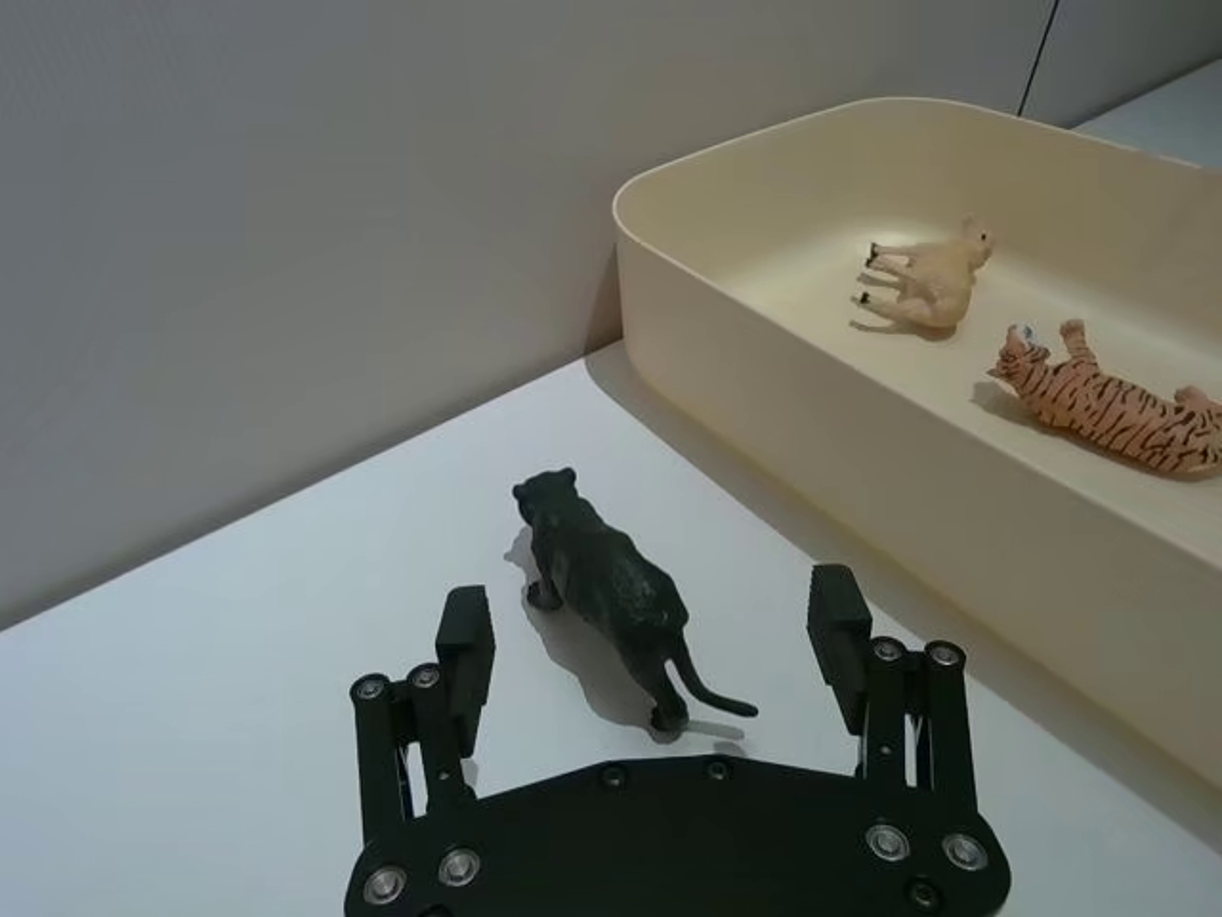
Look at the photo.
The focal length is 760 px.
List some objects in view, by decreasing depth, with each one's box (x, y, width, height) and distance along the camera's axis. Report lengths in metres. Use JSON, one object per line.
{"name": "cream plastic bin", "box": [615, 99, 607, 688], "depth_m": 0.394}
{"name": "beige lamb figurine", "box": [853, 216, 140, 115], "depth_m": 0.367}
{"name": "orange tiger figurine", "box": [987, 319, 235, 155], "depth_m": 0.296}
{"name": "black panther figurine", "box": [512, 468, 246, 264], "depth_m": 0.220}

